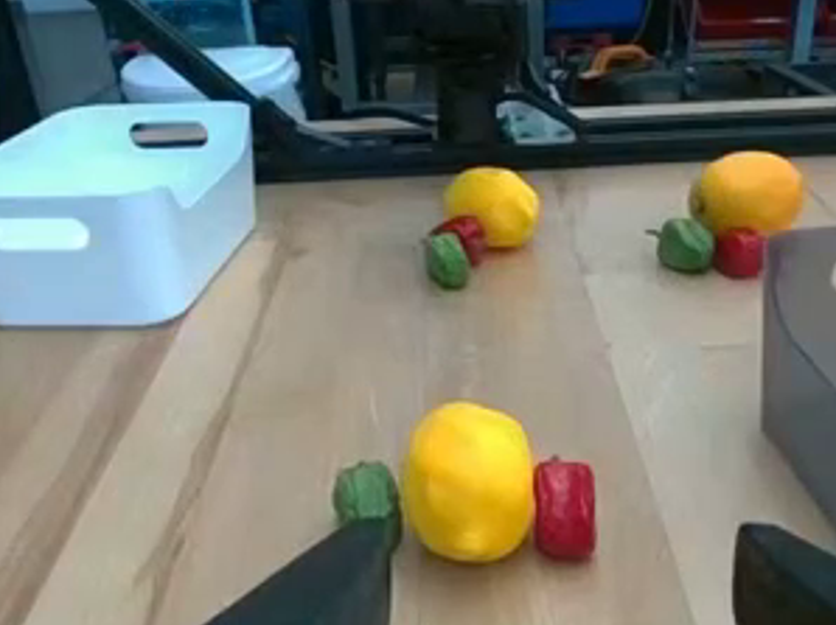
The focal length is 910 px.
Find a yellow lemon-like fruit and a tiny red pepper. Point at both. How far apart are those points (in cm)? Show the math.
Yellow lemon-like fruit: pixel (467, 466), depth ≈ 31.5 cm
Tiny red pepper: pixel (562, 477), depth ≈ 33.8 cm
Gap in the image plane ≈ 3.5 cm
Depth gap = 33.8 - 31.5 = 2.3 cm
Distance = sqrt(gap in the image plane^2 + depth gap^2) = sqrt(3.5^2 + 2.3^2) = 4.2 cm
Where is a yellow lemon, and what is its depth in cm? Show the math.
Position in the image: (747, 186)
Edges: (691, 193), (803, 193)
Span in the image = 803 - 691 = 112 px
Actual span ≈ 6.9 cm
Depth = focal length * actual span / span in the image = 910 * 6.9 / 112 = 56.1 cm
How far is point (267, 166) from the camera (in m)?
0.73
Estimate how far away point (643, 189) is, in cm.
68.5
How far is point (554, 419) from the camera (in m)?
0.42
